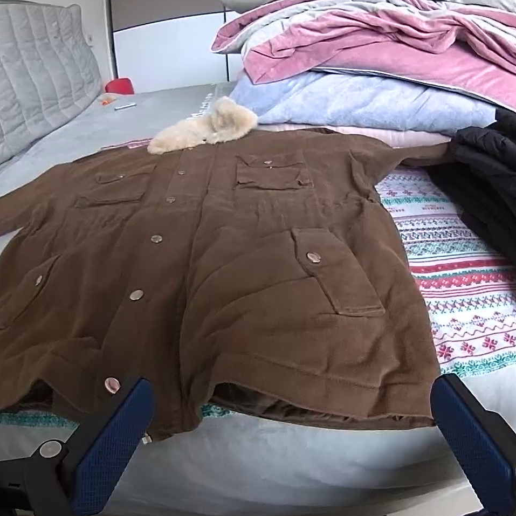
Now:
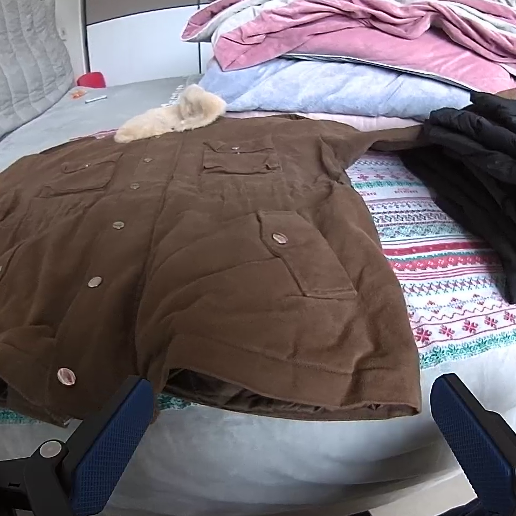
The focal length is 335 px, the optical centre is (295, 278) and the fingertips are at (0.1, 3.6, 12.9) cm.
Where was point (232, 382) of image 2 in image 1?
[270, 394]
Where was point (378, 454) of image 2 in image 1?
[399, 462]
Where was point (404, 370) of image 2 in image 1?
[426, 385]
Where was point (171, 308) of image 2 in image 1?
[214, 326]
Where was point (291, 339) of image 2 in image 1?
[325, 356]
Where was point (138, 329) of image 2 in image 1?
[182, 345]
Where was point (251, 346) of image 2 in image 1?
[288, 362]
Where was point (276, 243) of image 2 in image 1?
[310, 262]
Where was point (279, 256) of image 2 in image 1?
[313, 276]
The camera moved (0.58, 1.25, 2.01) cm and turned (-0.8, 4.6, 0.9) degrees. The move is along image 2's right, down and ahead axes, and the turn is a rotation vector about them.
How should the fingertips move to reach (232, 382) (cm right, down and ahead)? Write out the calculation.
In image 1: (270, 394)
Lens distortion: too large to triangulate
Depth ≈ 19.2 cm
Right of the camera ≈ -3.7 cm
Down from the camera ≈ 6.2 cm
Offset = (right, down, depth) - fingertips = (-3.7, 6.2, 19.2) - (0.1, 3.6, 12.9) = (-3.8, 2.6, 6.3) cm
Would the fingertips close on that exact spot? no
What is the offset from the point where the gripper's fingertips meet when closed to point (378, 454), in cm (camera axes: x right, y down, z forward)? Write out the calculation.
In image 1: (399, 462)
Lens distortion: too large to triangulate
Depth ≈ 23.5 cm
Right of the camera ≈ 6.7 cm
Down from the camera ≈ 14.1 cm
Offset = (right, down, depth) - fingertips = (6.7, 14.1, 23.5) - (0.1, 3.6, 12.9) = (6.6, 10.5, 10.6) cm
Would the fingertips close on that exact spot? no
